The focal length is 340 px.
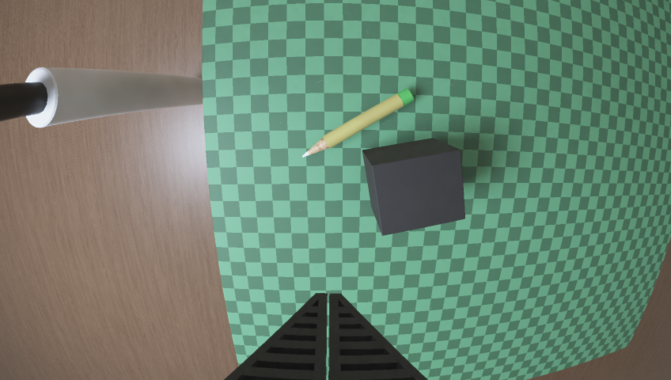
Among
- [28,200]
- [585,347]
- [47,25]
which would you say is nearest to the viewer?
[585,347]

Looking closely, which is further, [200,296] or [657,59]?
[200,296]

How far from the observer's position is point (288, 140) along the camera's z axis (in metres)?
0.394

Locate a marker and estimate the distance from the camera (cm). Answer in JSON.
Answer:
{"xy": [362, 121], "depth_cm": 37.3}

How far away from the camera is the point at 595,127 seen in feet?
1.294

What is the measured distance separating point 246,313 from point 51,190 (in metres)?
1.290

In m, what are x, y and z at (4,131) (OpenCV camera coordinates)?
(-1.552, -0.273, 1.012)

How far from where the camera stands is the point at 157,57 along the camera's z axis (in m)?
0.982

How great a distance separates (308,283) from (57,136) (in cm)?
129.9

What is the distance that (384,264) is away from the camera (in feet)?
1.448

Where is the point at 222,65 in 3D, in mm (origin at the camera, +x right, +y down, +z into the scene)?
(-134, -148, 367)

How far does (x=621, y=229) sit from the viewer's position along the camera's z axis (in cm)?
44.3

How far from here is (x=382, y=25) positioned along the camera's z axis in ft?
1.177

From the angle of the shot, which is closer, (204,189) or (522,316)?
(522,316)

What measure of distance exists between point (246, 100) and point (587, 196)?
1.691ft

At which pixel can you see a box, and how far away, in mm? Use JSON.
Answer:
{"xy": [415, 184], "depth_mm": 317}

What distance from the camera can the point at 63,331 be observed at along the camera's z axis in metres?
1.311

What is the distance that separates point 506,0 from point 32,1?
1.719 meters

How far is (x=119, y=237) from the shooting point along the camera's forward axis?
1.159 meters
